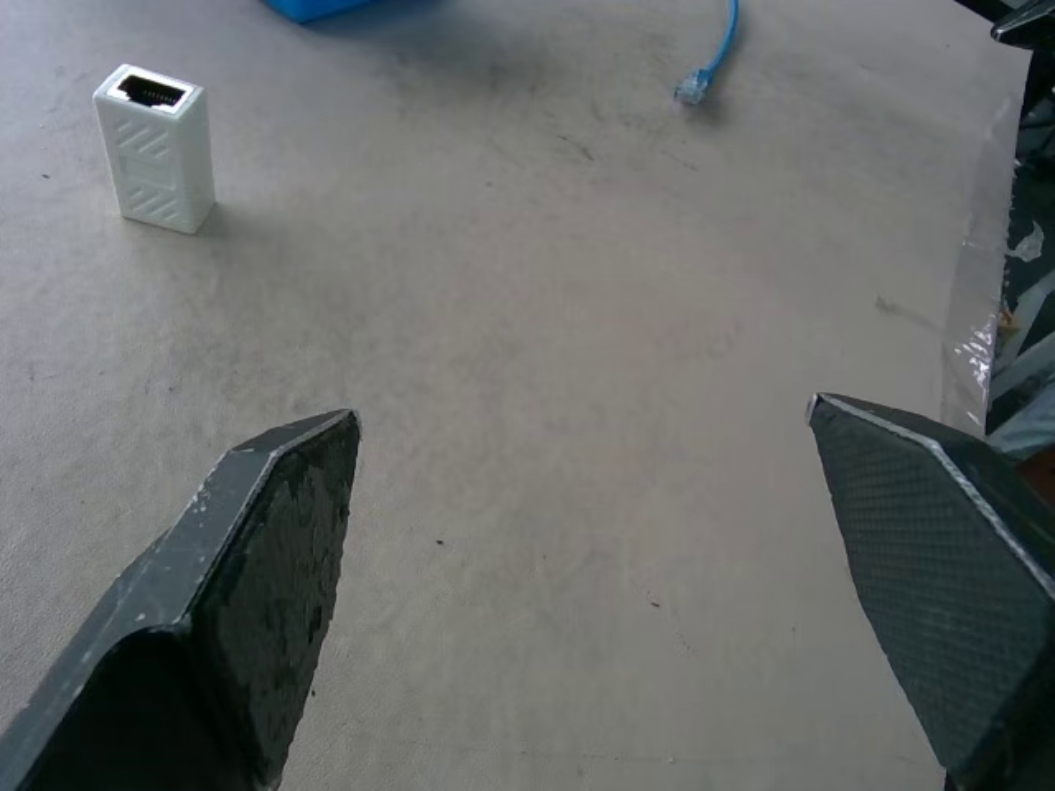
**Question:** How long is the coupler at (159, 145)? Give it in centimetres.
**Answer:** 4.2 centimetres

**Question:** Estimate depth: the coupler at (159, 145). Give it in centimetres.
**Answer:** 17.0 centimetres

